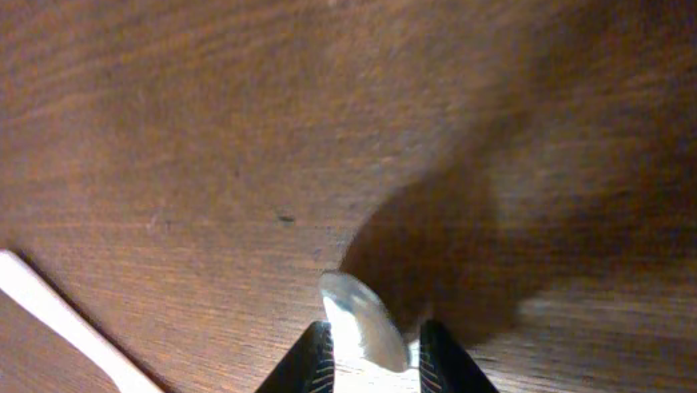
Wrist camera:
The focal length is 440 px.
Question: How much distance separates the camera from the point at <223, 268>?
1) 258 millimetres
2) 133 millimetres
Answer: 2) 133 millimetres

Question: Hey, which is nearer the camera, the shiny metal utensil seen at <359, 316> or the thin white stick seen at <66, 322>?
1) the thin white stick
2) the shiny metal utensil
Answer: 2) the shiny metal utensil

Question: Give an estimate of the distance between the shiny metal utensil seen at <359, 316> and the thin white stick seen at <66, 322>.
1) 702 millimetres
2) 436 millimetres
3) 270 millimetres
4) 168 millimetres
Answer: 4) 168 millimetres

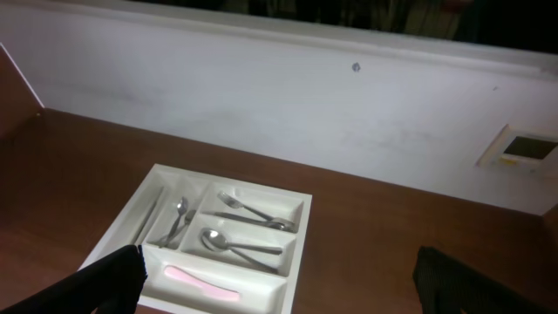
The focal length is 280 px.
Question: How much distance separates the camera from the white wall seen at <261, 105>?
1) 3335 millimetres
2) 747 millimetres
3) 1579 millimetres
Answer: 2) 747 millimetres

Question: Hey, which is nearer the camera, the point at <52, 269> or the point at <537, 58>?
1) the point at <52, 269>
2) the point at <537, 58>
Answer: 2) the point at <537, 58>

Question: Give an estimate of the distance between the white wall seen at <261, 105> and the point at <51, 204>.
1) 606 millimetres
2) 1156 millimetres
Answer: 1) 606 millimetres

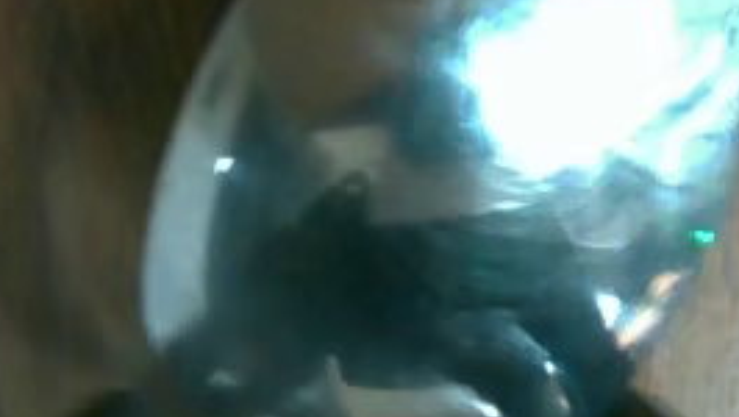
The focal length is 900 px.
Question: How much distance separates the camera from the large spoon seen at <482, 84>?
1) 18 millimetres
2) 69 millimetres
3) 44 millimetres
4) 28 millimetres
Answer: 2) 69 millimetres

Question: Hey, which is nearer the camera, the point at <65, 215> or the point at <512, 204>?
1) the point at <512, 204>
2) the point at <65, 215>
Answer: 1) the point at <512, 204>

Question: Give an estimate of the distance between the large spoon seen at <482, 84> and the point at <168, 337>.
1) 67 millimetres
2) 36 millimetres
Answer: 2) 36 millimetres

